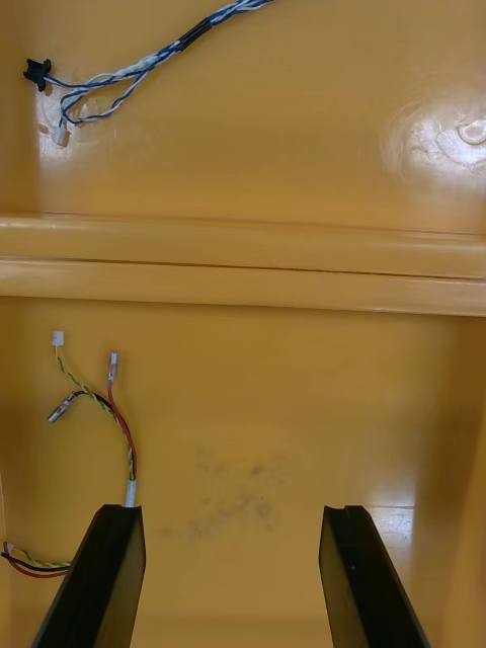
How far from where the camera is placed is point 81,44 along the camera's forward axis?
0.647ft

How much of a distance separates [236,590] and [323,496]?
0.091 m

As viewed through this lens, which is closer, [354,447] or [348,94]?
[348,94]

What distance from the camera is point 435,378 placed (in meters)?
0.240

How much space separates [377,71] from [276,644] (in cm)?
36.7

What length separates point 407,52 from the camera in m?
0.201

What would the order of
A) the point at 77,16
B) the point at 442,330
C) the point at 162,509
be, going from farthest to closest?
the point at 162,509 > the point at 442,330 > the point at 77,16

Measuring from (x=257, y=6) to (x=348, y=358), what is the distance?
7.47 inches

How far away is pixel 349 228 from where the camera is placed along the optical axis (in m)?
0.218

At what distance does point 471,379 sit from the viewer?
241mm

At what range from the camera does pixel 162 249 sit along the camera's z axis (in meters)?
0.158

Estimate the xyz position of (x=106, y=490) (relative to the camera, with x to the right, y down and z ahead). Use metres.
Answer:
(-0.081, 0.106, 0.252)

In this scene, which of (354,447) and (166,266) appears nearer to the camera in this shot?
(166,266)

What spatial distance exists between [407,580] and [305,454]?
123mm

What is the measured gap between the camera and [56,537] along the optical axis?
25.9 centimetres

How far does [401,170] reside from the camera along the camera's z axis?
21.3 cm

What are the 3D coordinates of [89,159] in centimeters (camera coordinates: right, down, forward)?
(-7.6, -8.7, 20.9)

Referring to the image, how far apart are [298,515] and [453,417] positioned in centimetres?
11.6

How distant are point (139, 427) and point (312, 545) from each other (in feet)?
0.457

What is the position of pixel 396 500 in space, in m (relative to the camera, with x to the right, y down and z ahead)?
(0.105, 0.115, 0.258)

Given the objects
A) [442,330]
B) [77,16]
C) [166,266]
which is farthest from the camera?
[442,330]

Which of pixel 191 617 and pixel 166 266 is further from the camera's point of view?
pixel 191 617

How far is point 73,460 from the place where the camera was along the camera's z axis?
0.247 metres
